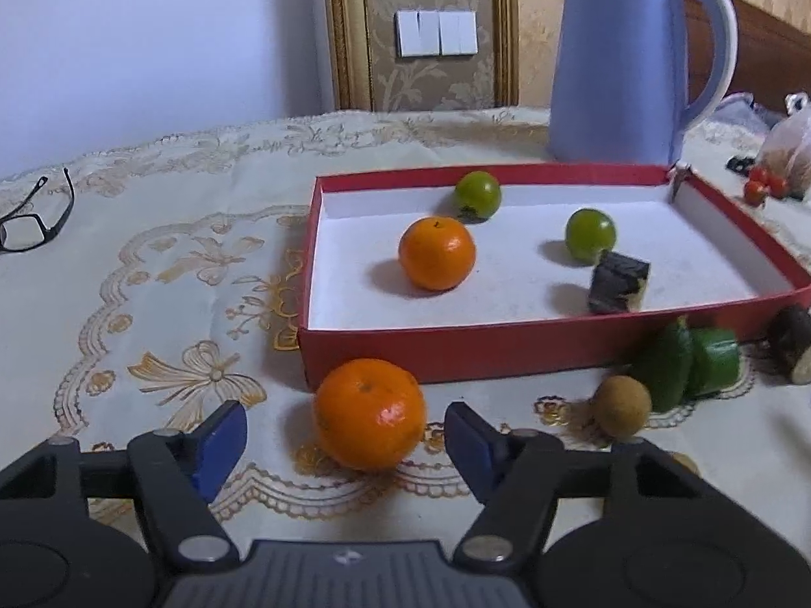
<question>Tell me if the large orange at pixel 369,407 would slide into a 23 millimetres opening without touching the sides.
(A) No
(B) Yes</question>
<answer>A</answer>
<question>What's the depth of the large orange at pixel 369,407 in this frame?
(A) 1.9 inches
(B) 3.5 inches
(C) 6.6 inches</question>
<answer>C</answer>
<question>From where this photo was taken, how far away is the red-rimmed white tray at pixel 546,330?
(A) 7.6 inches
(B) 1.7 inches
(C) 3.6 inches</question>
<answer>A</answer>
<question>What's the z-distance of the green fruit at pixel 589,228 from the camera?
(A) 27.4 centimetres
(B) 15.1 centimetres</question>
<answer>A</answer>
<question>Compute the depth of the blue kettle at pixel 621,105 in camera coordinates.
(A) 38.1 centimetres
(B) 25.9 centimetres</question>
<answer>A</answer>
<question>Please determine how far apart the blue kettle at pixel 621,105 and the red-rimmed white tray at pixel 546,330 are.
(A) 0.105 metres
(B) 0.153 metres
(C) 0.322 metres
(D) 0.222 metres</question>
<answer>C</answer>
